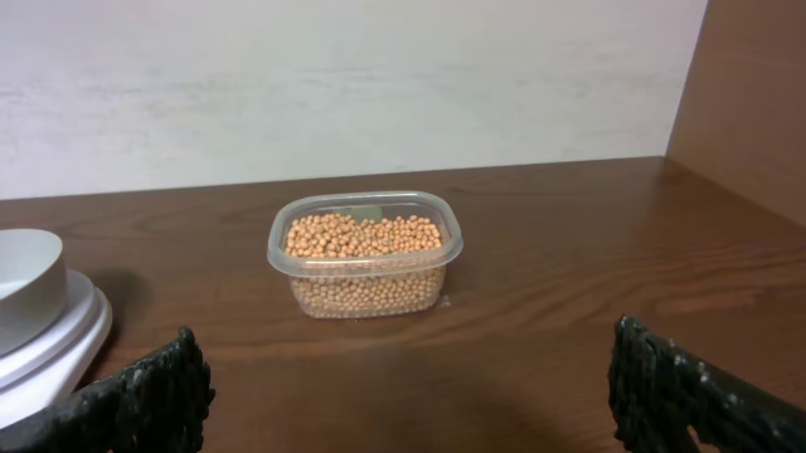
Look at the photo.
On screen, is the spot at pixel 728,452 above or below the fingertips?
below
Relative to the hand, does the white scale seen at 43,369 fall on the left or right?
left
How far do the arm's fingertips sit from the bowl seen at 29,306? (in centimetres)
roughly 30.0 cm
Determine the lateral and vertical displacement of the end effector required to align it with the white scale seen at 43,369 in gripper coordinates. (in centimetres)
24.5 cm to the left, 13.5 cm down
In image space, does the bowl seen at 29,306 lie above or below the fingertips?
above
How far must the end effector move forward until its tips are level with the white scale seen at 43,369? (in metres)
roughly 0.138 m
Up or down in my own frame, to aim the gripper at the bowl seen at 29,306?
down
